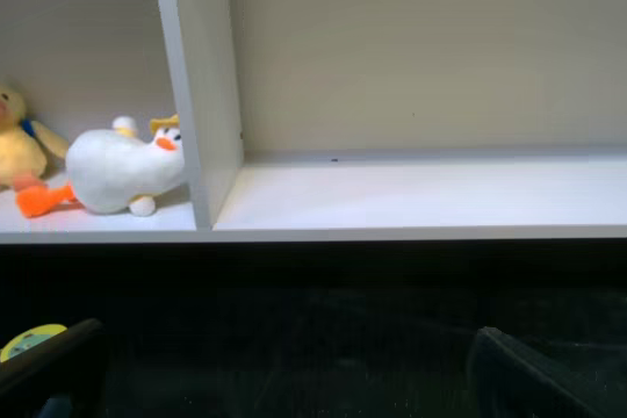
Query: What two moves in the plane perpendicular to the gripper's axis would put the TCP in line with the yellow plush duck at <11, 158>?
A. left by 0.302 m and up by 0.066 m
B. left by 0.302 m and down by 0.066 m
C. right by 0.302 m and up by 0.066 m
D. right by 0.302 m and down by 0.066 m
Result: B
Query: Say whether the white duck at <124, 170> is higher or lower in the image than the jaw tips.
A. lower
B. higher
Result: B
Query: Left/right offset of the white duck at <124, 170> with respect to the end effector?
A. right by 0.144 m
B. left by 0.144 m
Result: B
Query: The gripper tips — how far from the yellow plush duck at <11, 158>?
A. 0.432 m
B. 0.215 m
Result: A
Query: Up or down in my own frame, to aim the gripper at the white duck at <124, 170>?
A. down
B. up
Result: A
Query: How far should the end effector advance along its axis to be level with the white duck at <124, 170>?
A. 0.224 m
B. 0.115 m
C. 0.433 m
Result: A
